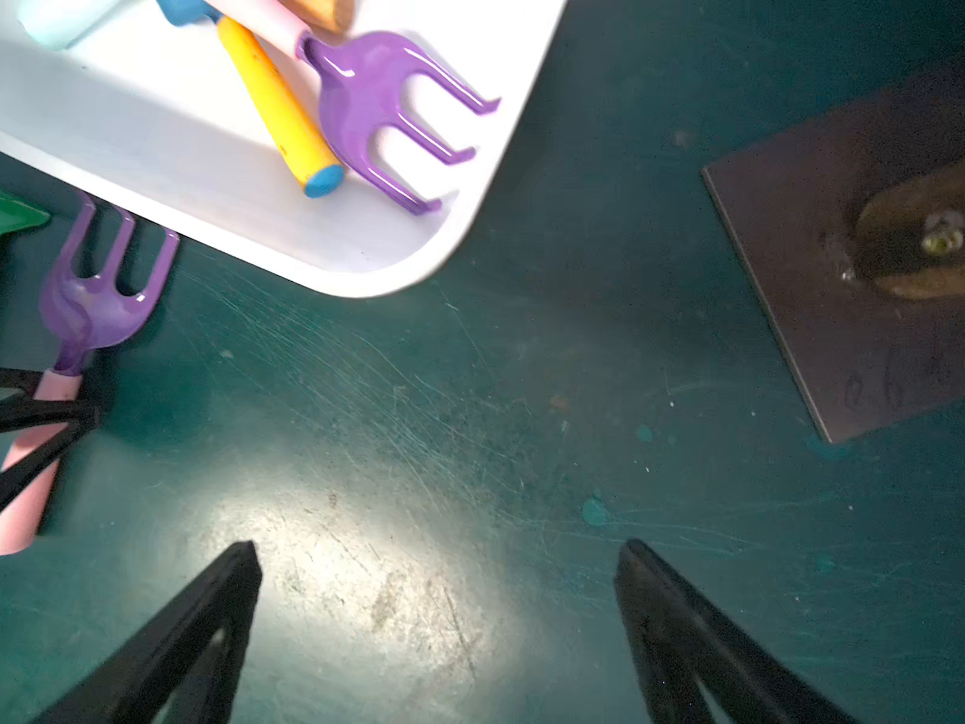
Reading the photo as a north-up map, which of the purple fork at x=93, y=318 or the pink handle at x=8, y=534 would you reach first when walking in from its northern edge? The purple fork
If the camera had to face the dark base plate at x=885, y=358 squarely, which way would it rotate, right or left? Right
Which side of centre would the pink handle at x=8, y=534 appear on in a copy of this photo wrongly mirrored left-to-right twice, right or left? Left
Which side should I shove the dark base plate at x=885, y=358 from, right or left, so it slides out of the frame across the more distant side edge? Right
